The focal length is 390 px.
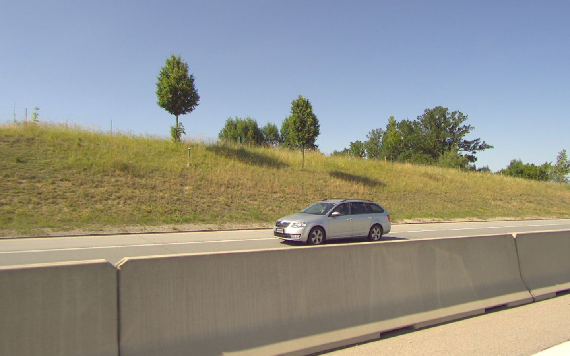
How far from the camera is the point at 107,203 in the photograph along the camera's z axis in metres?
18.5

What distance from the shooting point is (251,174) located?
2651 centimetres

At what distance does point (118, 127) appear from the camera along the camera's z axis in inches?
1065

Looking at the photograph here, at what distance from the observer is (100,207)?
1804 centimetres

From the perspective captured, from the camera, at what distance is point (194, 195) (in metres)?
21.7

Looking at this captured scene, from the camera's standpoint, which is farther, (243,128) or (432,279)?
(243,128)

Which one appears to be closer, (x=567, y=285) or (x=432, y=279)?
(x=432, y=279)

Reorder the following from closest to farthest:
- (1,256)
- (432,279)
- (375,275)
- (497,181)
1. (375,275)
2. (432,279)
3. (1,256)
4. (497,181)

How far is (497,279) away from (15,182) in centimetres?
1998

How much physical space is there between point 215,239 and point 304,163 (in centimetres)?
2020

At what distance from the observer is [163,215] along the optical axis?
1856 cm

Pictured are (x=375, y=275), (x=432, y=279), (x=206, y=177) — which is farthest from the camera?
(x=206, y=177)

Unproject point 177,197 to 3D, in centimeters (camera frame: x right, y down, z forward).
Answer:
(-586, 100, 2095)

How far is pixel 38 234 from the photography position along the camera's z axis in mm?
13662

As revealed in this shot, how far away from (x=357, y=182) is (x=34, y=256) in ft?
80.9

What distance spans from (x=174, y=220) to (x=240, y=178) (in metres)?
7.54

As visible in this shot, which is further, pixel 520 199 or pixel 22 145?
pixel 520 199

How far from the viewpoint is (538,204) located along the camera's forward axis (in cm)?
4119

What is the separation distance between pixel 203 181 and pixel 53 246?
513 inches

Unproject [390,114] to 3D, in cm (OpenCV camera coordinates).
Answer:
(1006, -581, 3834)

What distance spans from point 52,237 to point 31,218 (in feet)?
14.0

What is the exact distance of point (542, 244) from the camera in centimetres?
686

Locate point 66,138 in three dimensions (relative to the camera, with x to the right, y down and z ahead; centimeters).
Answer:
(-1372, -238, 2386)
